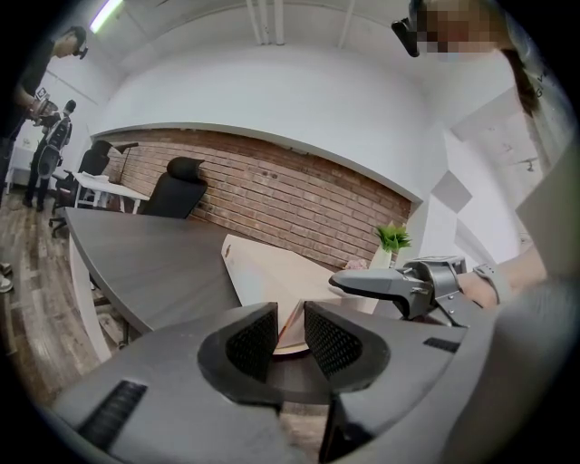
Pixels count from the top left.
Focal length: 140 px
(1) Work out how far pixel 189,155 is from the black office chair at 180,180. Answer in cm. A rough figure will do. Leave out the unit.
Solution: 30
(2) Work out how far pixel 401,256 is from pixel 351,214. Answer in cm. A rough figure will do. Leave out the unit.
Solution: 54
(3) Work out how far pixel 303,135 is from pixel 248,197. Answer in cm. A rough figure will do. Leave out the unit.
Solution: 55
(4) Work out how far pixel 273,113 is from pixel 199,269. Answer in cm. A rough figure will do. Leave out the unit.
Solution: 104
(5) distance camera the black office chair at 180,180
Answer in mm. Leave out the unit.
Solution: 797
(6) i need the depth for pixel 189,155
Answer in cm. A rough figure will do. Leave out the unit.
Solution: 90
